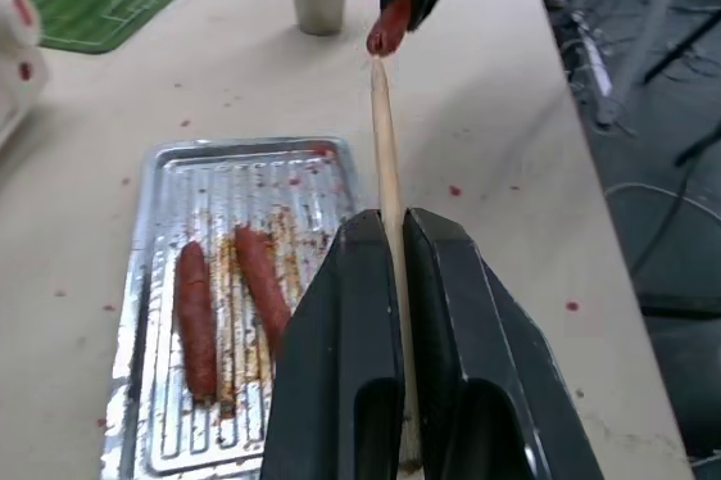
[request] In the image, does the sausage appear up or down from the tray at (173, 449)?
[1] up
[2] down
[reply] [1] up
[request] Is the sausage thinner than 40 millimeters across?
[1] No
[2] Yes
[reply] [2] Yes
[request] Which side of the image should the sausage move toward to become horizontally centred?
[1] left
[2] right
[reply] [2] right
